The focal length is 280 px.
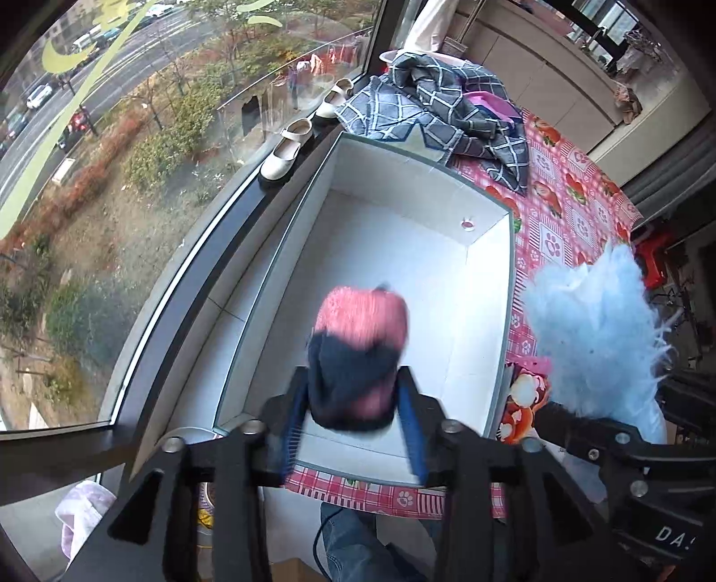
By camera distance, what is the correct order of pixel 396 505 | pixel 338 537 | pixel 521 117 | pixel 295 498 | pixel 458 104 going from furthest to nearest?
pixel 295 498 → pixel 338 537 → pixel 521 117 → pixel 458 104 → pixel 396 505

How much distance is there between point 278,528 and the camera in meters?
0.632

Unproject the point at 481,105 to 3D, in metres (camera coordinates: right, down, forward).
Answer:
(0.225, -0.347, 0.342)

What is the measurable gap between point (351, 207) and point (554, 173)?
0.533 metres

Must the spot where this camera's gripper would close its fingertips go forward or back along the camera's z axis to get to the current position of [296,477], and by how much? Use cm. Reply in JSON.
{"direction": "forward", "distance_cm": 9.0}

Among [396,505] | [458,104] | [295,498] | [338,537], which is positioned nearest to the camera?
[396,505]

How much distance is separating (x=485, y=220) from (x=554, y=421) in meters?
0.255

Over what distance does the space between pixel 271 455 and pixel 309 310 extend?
0.216m

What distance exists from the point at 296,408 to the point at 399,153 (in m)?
0.253

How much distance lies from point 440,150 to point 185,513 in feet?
1.482

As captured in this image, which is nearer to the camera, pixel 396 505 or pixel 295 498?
pixel 396 505

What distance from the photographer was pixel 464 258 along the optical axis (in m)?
0.331

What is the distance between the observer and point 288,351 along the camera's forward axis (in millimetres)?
265

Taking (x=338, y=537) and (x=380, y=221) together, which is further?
(x=338, y=537)

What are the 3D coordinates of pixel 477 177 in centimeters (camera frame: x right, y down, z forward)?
(20.8, -21.2, 38.5)

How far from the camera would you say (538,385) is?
24.2cm

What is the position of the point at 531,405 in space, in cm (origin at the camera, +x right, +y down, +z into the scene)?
(19.2, 10.6, 23.2)

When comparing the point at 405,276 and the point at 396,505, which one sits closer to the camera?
the point at 396,505

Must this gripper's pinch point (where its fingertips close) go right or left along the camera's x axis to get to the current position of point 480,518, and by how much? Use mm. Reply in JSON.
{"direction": "right", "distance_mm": 28}

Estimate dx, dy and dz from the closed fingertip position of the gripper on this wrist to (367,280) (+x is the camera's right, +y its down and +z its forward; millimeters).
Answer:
(17, -63, 168)

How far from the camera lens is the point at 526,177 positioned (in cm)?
37.6

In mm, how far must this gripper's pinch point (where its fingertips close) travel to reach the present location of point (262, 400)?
156

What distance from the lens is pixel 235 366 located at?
164 mm

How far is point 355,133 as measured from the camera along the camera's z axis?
1.147 feet

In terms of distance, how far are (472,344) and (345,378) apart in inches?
8.12

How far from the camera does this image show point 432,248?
32.5cm

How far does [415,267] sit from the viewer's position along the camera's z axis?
314 millimetres
